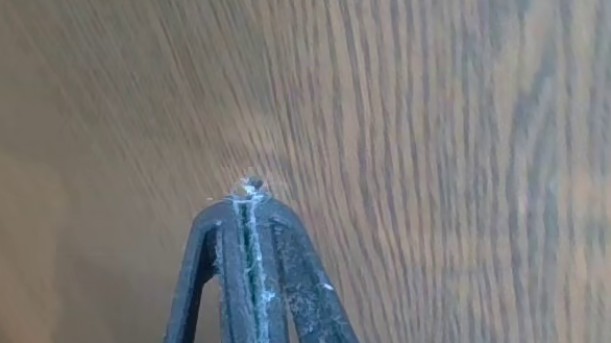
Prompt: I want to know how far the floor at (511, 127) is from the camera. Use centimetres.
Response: Approximately 27.5 cm.

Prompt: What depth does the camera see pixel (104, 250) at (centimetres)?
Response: It's about 51.0 cm away.

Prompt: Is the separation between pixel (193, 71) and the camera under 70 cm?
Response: Yes

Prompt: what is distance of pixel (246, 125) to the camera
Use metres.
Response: Around 0.350 m.

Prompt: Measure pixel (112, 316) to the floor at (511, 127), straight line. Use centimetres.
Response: I'd say 41.4 cm.

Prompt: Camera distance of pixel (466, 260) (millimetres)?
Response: It's 325 mm away.

